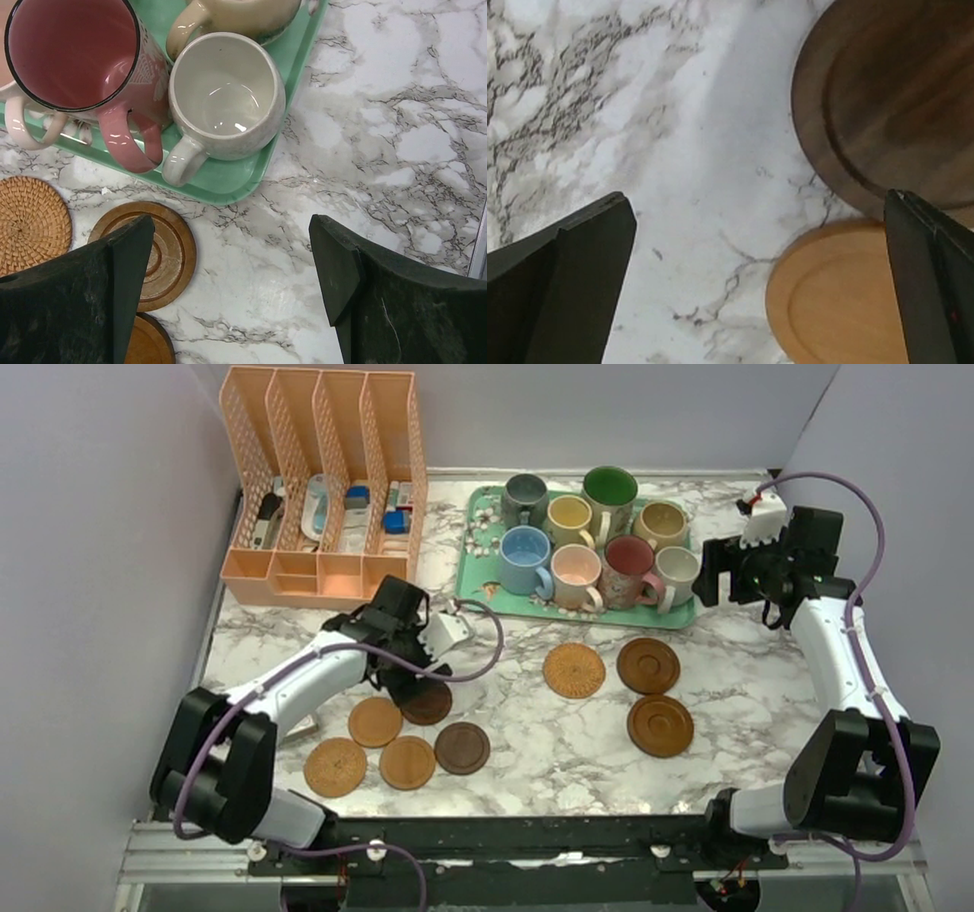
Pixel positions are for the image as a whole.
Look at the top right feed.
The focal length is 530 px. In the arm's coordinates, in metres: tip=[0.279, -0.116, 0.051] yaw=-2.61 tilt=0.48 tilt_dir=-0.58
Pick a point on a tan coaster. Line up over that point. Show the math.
Tan coaster: at (839, 305)
Where the gripper would land: (786, 144)
Error right in the image: about 0.022 m
Error up in the image: about -0.065 m
Image right, in the arm's axes = (cos(yaw), sin(yaw)) = (cos(-2.61), sin(-2.61)) = (-0.862, -0.507)
Image up, in the arm's axes = (-sin(yaw), cos(yaw)) = (0.507, -0.862)
Move = error right * image right + error up * image up = 0.022 * (-0.862, -0.507) + (-0.065) * (0.507, -0.862) = (-0.052, 0.045) m
New position = tip + move = (0.279, -0.116) + (-0.052, 0.045) = (0.227, -0.071) m
Distance to move = sqrt((-0.052)^2 + 0.045^2) = 0.069 m
Lined up before moving (within 0.02 m)? 0.069 >= 0.02, so no
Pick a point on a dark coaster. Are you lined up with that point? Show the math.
Dark coaster: at (947, 83)
Where the gripper would land: (786, 144)
Error right in the image: about 0.049 m
Error up in the image: about 0.029 m
Image right, in the arm's axes = (cos(yaw), sin(yaw)) = (cos(-2.61), sin(-2.61)) = (-0.862, -0.507)
Image up, in the arm's axes = (-sin(yaw), cos(yaw)) = (0.507, -0.862)
Move = error right * image right + error up * image up = 0.049 * (-0.862, -0.507) + 0.029 * (0.507, -0.862) = (-0.028, -0.050) m
New position = tip + move = (0.279, -0.116) + (-0.028, -0.050) = (0.251, -0.166) m
Distance to move = sqrt((-0.028)^2 + (-0.050)^2) = 0.057 m
Lined up (within 0.02 m)? 0.057 >= 0.02, so no
